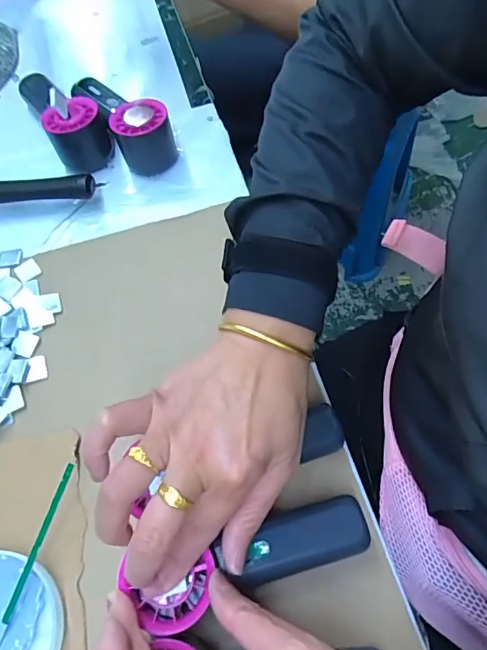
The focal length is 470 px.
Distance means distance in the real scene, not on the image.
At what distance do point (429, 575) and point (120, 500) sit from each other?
0.24 m

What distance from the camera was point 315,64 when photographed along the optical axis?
28.5 cm

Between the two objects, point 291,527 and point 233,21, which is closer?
point 291,527

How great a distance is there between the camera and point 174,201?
474 mm

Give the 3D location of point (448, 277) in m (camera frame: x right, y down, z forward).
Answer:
(0.098, -0.023, 0.222)

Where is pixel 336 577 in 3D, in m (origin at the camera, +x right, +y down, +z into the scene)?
(0.065, 0.176, 0.326)

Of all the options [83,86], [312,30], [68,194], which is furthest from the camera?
[83,86]

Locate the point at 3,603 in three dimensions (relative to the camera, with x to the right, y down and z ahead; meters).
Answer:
(-0.162, 0.188, 0.316)

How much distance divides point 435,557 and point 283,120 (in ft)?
1.05

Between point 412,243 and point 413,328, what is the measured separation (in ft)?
0.28

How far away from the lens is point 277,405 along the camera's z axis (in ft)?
0.88

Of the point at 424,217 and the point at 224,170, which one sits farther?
the point at 424,217

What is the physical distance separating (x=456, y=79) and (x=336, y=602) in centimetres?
33.5

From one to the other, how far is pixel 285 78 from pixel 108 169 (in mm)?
262

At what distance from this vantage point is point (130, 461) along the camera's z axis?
0.24m

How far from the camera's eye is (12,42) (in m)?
0.59

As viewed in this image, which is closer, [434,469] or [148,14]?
[434,469]

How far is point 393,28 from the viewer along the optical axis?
0.25 m

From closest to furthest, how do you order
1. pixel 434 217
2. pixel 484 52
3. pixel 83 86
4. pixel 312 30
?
pixel 484 52 → pixel 312 30 → pixel 83 86 → pixel 434 217

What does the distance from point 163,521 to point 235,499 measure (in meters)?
0.04

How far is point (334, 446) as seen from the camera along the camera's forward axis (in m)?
0.34

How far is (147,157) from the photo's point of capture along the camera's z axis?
0.48 meters

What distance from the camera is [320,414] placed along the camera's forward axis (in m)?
0.34
